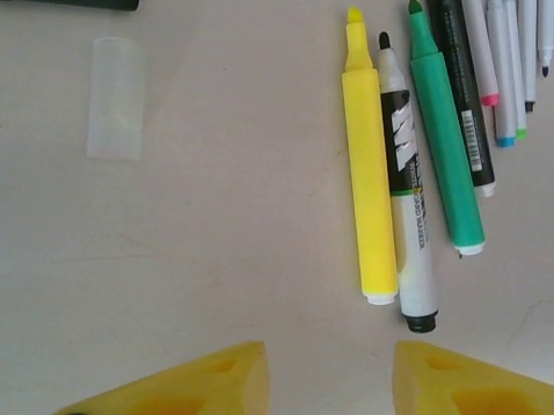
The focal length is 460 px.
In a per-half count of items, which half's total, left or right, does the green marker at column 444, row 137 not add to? left
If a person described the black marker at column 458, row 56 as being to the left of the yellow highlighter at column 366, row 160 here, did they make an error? yes
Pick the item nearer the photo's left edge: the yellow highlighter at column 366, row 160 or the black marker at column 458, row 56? the yellow highlighter
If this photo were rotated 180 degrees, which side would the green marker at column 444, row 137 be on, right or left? left
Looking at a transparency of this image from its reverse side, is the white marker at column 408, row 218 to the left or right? left
